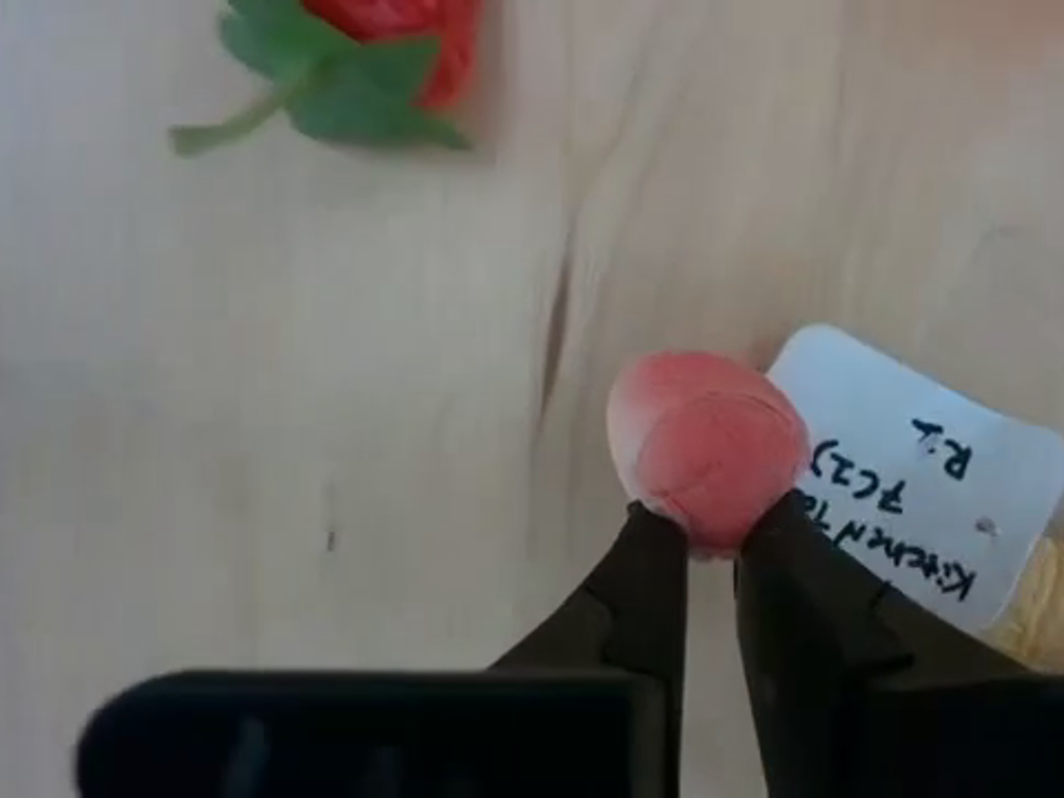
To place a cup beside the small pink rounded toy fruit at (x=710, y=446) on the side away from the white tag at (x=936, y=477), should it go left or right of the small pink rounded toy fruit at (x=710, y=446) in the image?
Left
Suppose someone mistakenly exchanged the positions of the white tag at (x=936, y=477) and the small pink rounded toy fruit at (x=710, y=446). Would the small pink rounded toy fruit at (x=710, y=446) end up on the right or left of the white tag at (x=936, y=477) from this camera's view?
Right
